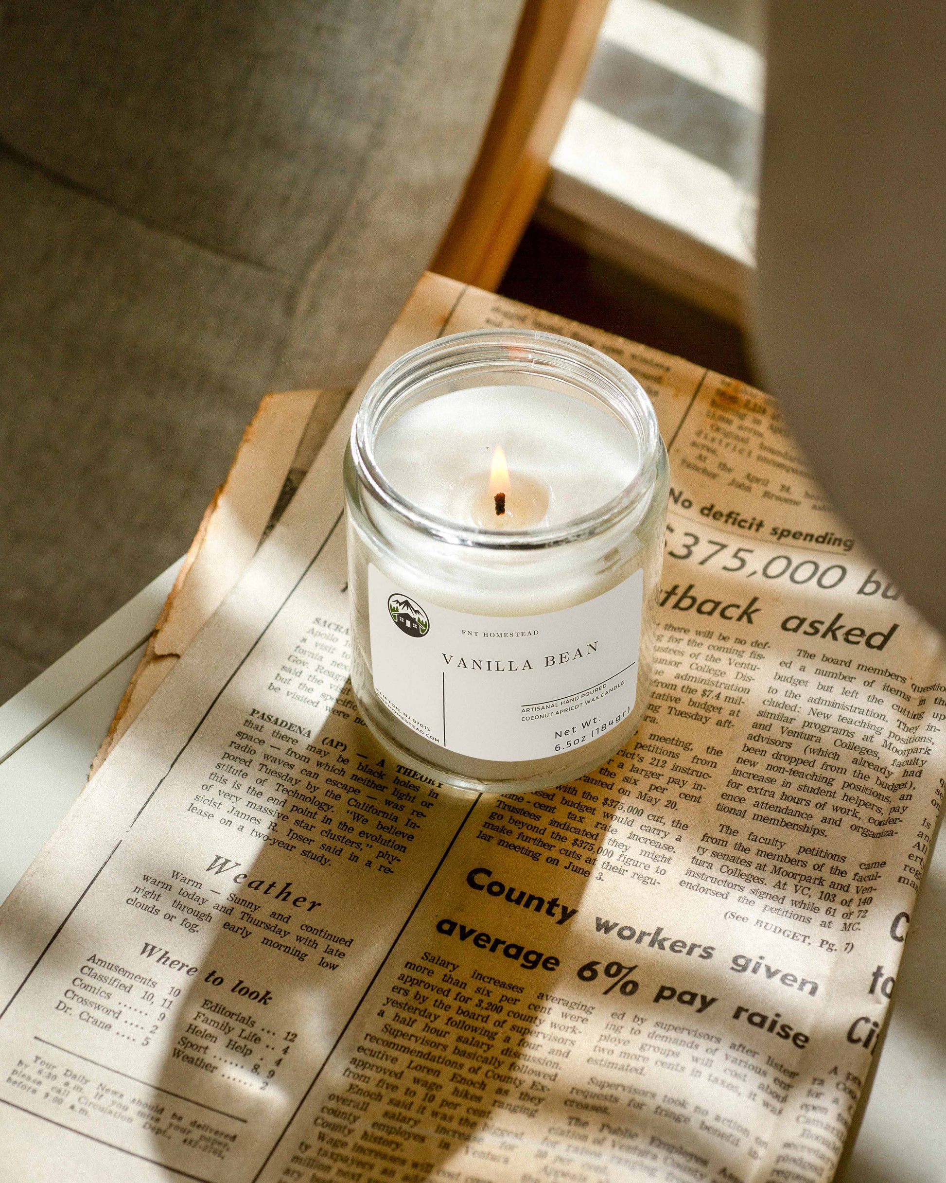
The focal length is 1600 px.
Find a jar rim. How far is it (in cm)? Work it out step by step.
Location: (523, 364)
Edges: (355, 421), (657, 428)
Span in the image = sqrt((657 - 355)^2 + (428 - 421)^2) = 302 px
Real span ≈ 7.1 cm
Depth = focal length * real span / span in the image = 1600 * 7.1 / 302 = 37.6 cm
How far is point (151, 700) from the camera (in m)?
0.400
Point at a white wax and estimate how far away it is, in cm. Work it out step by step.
Location: (529, 445)
Edges: (375, 450), (638, 454)
Span in the image = sqrt((638 - 375)^2 + (454 - 450)^2) = 263 px
Real span ≈ 6.1 cm
Depth = focal length * real span / span in the image = 1600 * 6.1 / 263 = 37.1 cm
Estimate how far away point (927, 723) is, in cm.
39.6
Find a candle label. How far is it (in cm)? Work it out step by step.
Location: (505, 671)
Edges: (373, 664), (635, 676)
Span in the image = sqrt((635 - 373)^2 + (676 - 664)^2) = 262 px
Real span ≈ 5.9 cm
Depth = focal length * real span / span in the image = 1600 * 5.9 / 262 = 36.0 cm
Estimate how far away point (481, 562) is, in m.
0.338
